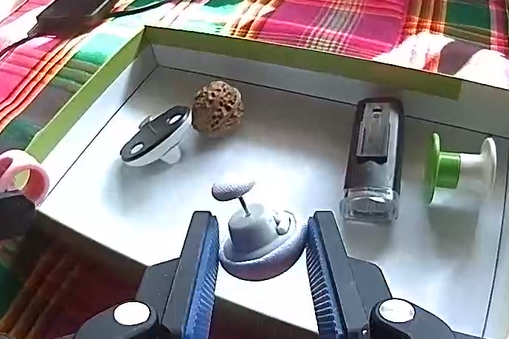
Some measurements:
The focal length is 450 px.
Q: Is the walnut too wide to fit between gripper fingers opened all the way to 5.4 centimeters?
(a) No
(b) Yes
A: a
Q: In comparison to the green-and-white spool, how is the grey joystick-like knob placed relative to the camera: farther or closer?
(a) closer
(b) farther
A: a
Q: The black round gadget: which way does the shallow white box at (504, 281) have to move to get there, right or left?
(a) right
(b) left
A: b
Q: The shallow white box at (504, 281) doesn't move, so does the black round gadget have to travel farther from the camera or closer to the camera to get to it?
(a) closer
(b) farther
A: a
